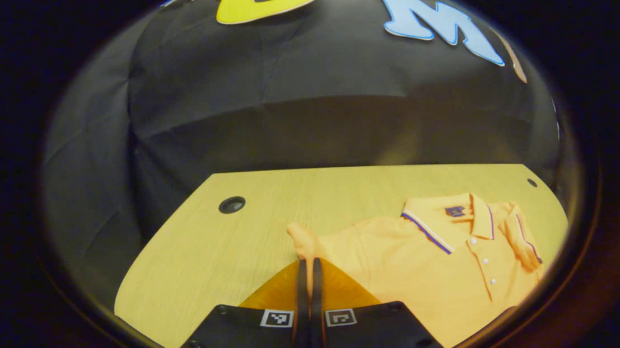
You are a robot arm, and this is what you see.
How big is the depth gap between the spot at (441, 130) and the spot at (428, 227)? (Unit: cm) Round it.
12 cm

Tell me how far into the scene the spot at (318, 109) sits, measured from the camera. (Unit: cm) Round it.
35 cm

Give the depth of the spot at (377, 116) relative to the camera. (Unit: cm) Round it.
34 cm

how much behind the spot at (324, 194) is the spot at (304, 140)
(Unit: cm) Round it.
7 cm

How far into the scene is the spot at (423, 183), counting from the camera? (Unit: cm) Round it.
31 cm

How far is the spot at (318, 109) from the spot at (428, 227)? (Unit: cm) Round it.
31 cm

